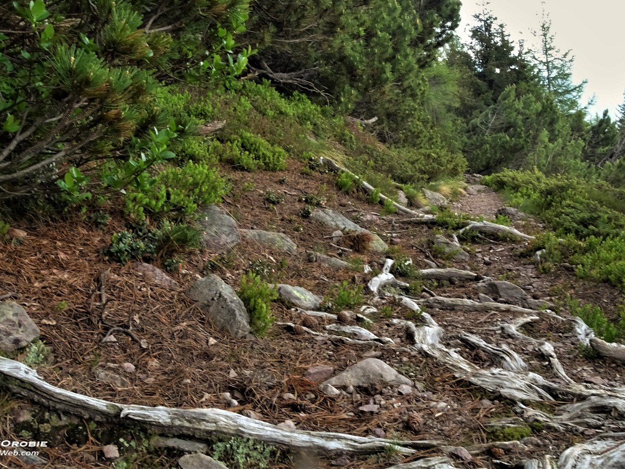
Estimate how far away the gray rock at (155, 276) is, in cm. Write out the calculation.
Edges: (132, 264), (177, 286)
Physical span ≈ 42.0 cm
Span in pixels = sqrt((177 - 132)^2 + (286 - 264)^2) = 50 px
Focal length ≈ 510 px
Distance from the camera = focal length * physical span / span in pixels = 510 * 42.0 / 50 = 428.4 cm
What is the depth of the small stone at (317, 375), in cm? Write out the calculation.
Edges: (304, 374), (333, 371)
Physical span ≈ 21.5 cm
Span in pixels = sqrt((333 - 304)^2 + (374 - 371)^2) = 29 px
Distance from the camera = focal length * physical span / span in pixels = 510 * 21.5 / 29 = 378.1 cm
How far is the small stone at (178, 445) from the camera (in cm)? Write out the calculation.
Edges: (149, 440), (208, 449)
Physical span ≈ 31.8 cm
Span in pixels = sqrt((208 - 149)^2 + (449 - 440)^2) = 60 px
Distance from the camera = focal length * physical span / span in pixels = 510 * 31.8 / 60 = 270.3 cm
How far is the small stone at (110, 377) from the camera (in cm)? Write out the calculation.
Edges: (92, 369), (127, 386)
Physical span ≈ 23.7 cm
Span in pixels = sqrt((127 - 92)^2 + (386 - 369)^2) = 39 px
Distance from the camera = focal length * physical span / span in pixels = 510 * 23.7 / 39 = 309.9 cm
